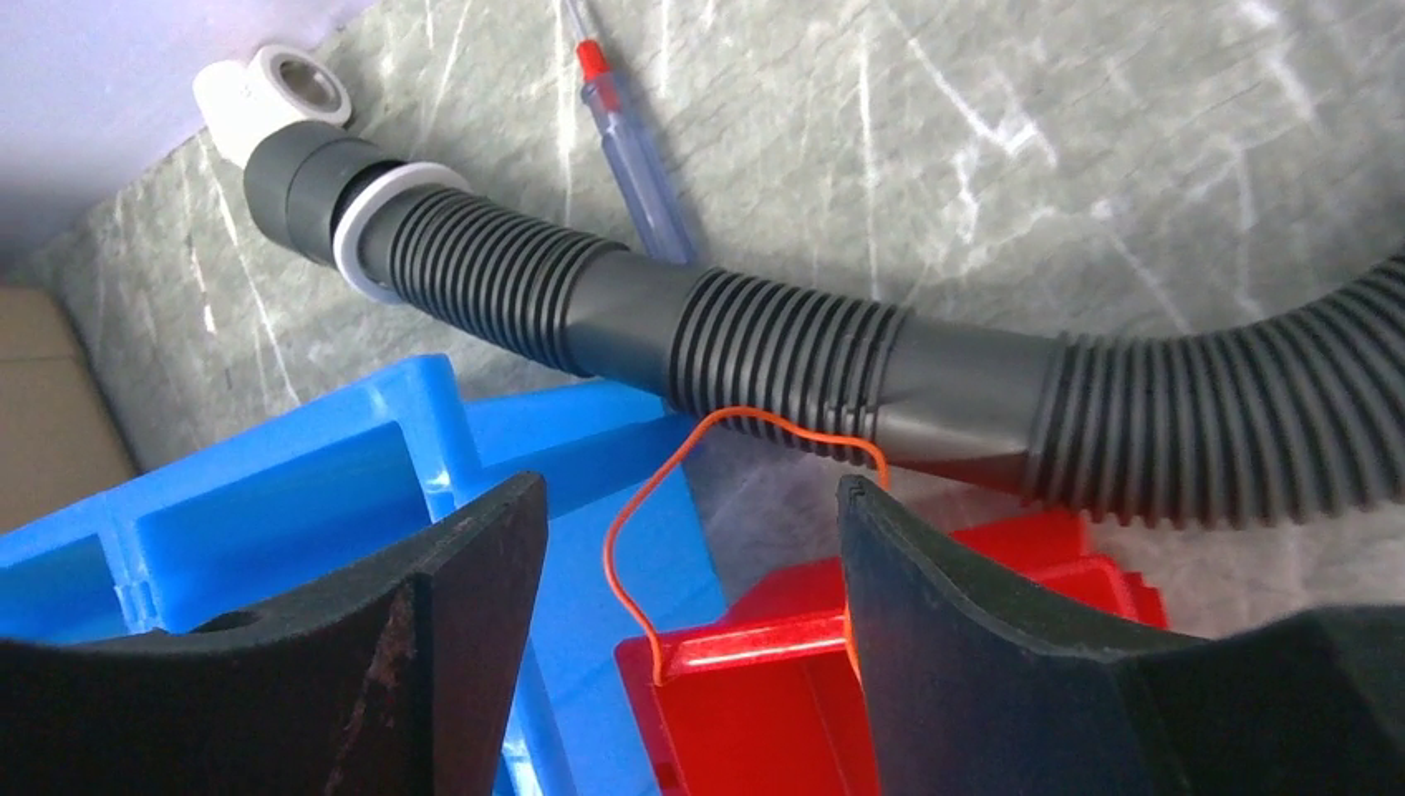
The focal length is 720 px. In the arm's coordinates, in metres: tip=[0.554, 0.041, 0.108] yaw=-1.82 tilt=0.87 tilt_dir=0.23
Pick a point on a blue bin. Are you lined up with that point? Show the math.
Blue bin: at (212, 534)
Going straight down, the gripper lands at: (792, 441)
Gap right in the image ~ -0.181 m
Gap up in the image ~ -0.039 m
Image right, in the arm's axes = (cos(yaw), sin(yaw)) = (cos(-1.82), sin(-1.82)) = (-0.247, -0.969)
Image up, in the arm's axes = (-sin(yaw), cos(yaw)) = (0.969, -0.247)
Move = gap right * image right + gap up * image up = -0.181 * (-0.247, -0.969) + (-0.039) * (0.969, -0.247) = (0.007, 0.185) m
New position = tip + move = (0.554, 0.041) + (0.007, 0.185) = (0.561, 0.226) m
Length of the move = sqrt(0.007**2 + 0.185**2) = 0.185 m
Lined up (within 0.02 m)? 0.185 >= 0.02, so no
